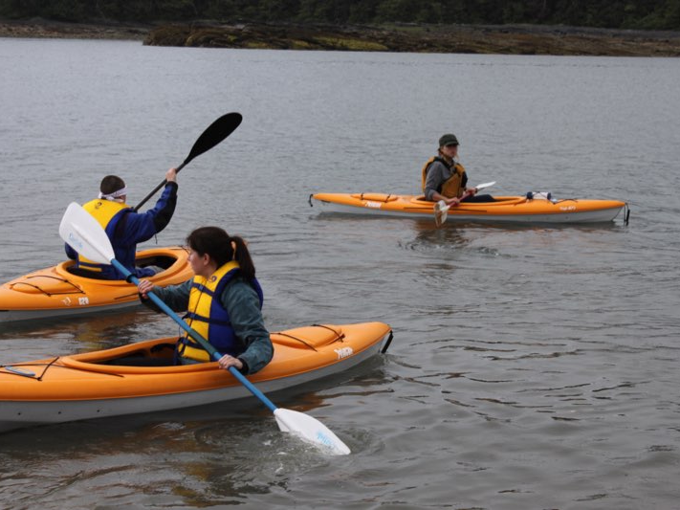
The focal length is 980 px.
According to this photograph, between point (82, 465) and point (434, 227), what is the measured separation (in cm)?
845

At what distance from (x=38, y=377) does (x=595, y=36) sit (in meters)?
73.0

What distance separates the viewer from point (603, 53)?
228ft

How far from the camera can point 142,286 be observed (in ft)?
21.3

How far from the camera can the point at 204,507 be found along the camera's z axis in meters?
5.37

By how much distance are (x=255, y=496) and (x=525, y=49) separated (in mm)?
66224

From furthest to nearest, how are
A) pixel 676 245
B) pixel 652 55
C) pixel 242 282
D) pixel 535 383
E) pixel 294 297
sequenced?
pixel 652 55 → pixel 676 245 → pixel 294 297 → pixel 535 383 → pixel 242 282

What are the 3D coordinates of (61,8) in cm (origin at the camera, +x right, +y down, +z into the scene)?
(-2235, -1982, 7927)

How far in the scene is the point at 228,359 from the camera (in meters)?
6.17

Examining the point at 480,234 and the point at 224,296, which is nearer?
the point at 224,296

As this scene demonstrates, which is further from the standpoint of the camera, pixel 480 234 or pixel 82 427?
pixel 480 234

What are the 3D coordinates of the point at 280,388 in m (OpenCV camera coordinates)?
(-0.42, 0.94, 6.94)

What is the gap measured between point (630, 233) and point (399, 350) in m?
6.47

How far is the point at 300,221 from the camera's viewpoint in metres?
14.2

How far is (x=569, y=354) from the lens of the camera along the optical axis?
799 centimetres

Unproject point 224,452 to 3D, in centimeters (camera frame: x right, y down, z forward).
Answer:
(-71, 121, 605)

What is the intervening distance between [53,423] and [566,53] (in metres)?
66.8

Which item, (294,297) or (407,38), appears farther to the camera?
(407,38)

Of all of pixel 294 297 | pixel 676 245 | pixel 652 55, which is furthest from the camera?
pixel 652 55

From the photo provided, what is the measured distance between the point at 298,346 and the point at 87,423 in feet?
5.48

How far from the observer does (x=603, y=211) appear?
13919mm

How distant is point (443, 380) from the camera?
7.42 meters

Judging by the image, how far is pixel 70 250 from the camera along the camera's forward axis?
879 cm
